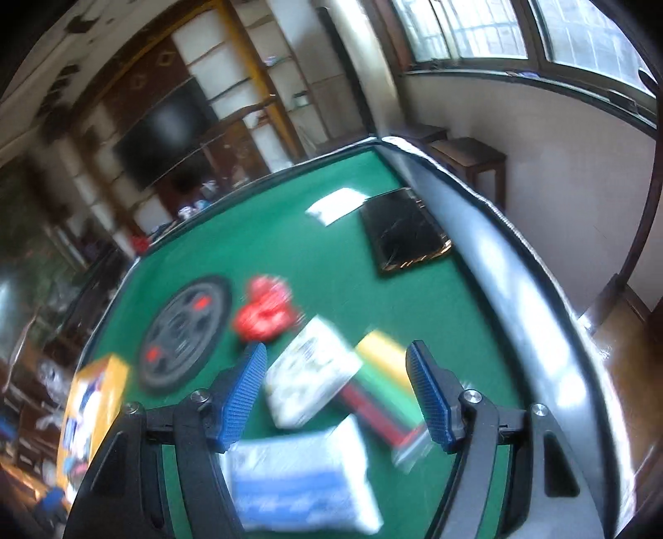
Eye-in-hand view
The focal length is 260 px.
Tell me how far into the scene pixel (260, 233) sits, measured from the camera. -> Close to 0.433 m.
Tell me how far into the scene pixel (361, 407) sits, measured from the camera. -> Close to 0.164 m.
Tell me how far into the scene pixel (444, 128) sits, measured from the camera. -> Close to 1.287 m.
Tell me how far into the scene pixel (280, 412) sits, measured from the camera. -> Close to 0.167 m.
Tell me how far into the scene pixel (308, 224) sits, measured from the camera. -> Close to 0.393 m.
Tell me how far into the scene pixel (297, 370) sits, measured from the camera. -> Close to 0.179 m.
